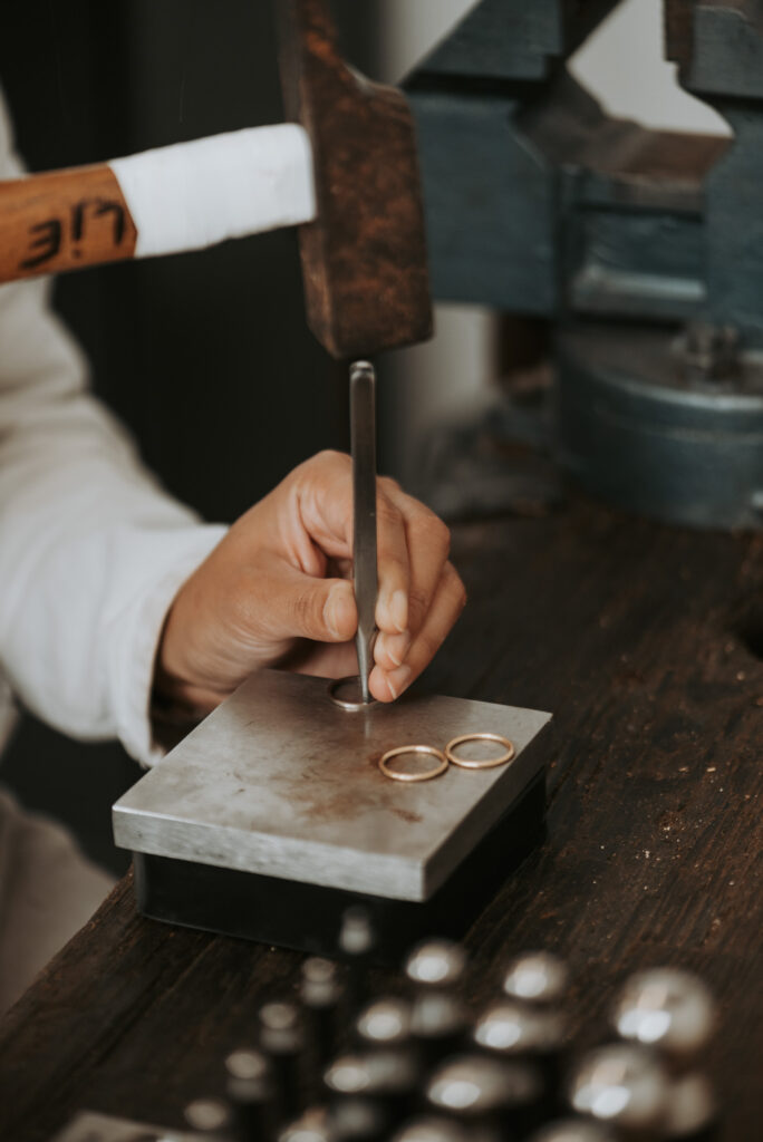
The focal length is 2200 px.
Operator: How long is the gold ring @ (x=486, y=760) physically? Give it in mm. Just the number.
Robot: 21
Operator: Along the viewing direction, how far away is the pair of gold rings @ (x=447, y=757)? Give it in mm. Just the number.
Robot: 659
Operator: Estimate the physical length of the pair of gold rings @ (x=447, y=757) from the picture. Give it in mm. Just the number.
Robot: 41
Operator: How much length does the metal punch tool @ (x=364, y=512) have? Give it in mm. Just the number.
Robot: 105
